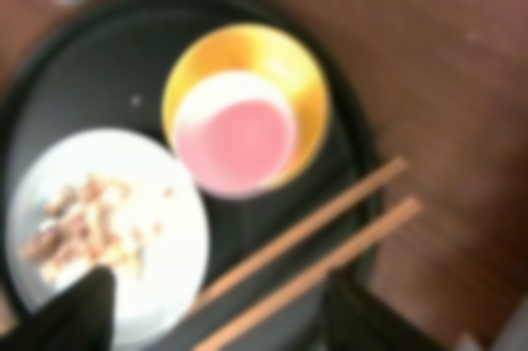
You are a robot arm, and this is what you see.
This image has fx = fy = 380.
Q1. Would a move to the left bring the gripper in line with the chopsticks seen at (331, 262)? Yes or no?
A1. No

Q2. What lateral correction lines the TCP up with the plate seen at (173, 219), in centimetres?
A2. 4 cm left, approximately.

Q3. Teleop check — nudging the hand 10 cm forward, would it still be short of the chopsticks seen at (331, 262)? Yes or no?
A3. Yes

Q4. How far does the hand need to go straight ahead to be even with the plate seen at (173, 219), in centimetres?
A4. 20 cm in the pointing direction.

